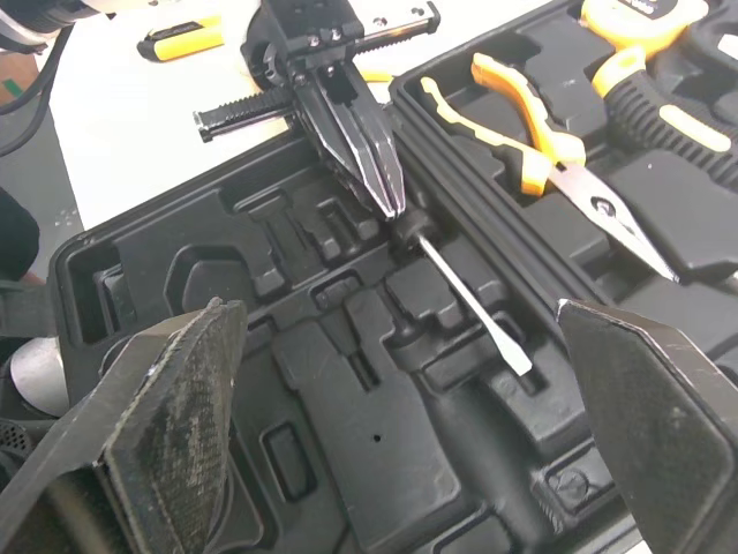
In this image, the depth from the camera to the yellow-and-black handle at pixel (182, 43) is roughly 34.1 cm.
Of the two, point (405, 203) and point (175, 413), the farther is point (405, 203).
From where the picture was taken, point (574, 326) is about 9.7 cm away.
